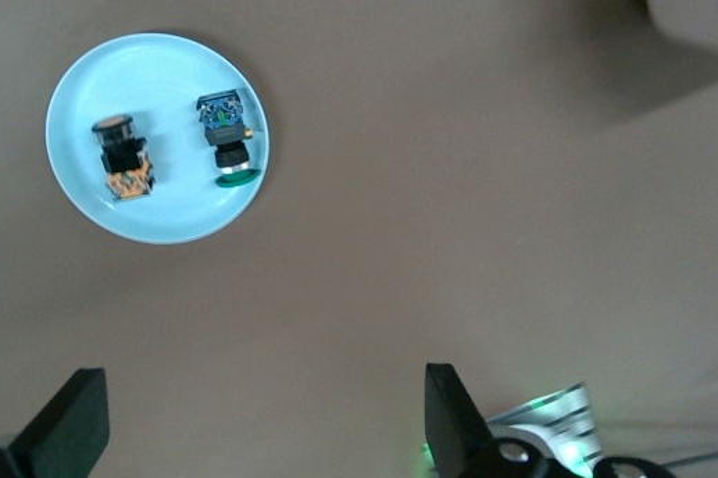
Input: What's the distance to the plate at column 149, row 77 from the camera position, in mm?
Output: Estimated at 451mm.
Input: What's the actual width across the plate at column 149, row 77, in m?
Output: 0.186m wide.
